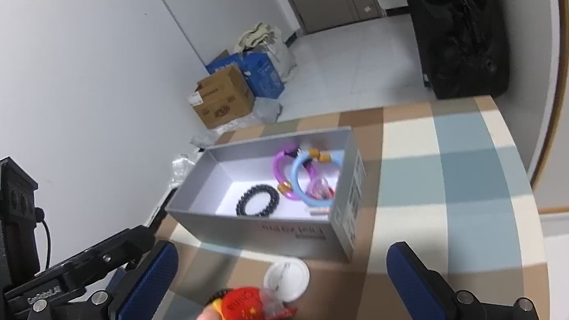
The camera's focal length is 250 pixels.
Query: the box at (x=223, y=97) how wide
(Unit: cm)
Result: 29.0cm
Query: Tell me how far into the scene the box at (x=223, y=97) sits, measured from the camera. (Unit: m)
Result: 1.139m
